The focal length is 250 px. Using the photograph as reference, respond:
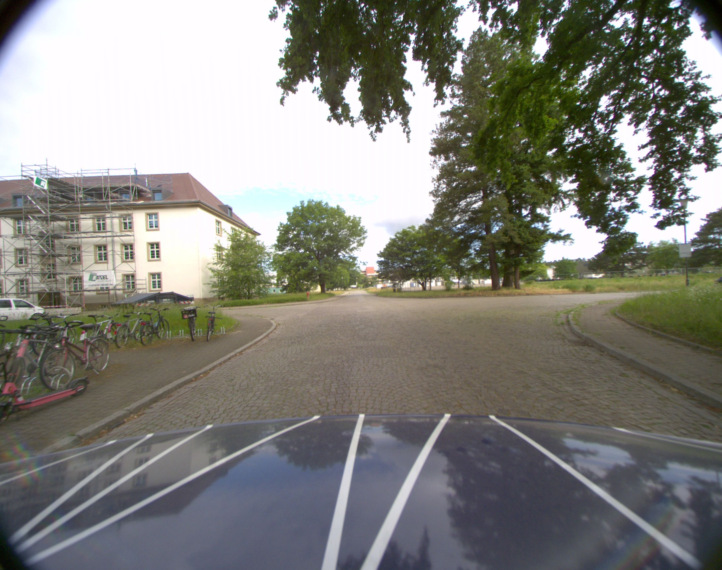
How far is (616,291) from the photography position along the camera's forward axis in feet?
74.9

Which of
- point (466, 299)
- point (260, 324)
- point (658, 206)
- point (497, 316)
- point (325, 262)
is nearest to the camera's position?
point (658, 206)

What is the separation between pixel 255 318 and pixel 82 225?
30138 millimetres

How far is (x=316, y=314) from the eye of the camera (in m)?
15.5

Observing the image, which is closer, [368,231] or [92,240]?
[92,240]

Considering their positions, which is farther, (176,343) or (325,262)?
(325,262)

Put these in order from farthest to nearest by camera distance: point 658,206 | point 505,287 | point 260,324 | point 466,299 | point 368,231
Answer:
point 368,231 → point 505,287 → point 466,299 → point 260,324 → point 658,206

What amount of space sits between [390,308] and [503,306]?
7080mm

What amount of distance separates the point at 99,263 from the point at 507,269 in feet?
152

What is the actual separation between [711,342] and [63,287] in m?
47.8

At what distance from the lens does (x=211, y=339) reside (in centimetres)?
892

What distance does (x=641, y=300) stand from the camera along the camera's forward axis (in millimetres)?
10944

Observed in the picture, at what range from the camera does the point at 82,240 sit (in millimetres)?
29061

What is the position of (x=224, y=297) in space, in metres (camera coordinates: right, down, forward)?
(-15.43, 1.03, 28.32)

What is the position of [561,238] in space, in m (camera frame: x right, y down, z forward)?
(22.16, -5.53, 28.21)

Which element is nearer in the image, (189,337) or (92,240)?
(189,337)

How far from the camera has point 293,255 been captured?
3981 centimetres

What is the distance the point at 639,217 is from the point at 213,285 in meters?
36.1

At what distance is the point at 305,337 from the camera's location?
893 centimetres

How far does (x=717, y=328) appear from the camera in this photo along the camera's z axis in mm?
5637

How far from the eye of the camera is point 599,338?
662cm

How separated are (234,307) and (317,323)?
1789cm

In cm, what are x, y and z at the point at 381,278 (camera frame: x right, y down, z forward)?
(342, -165, 4463)
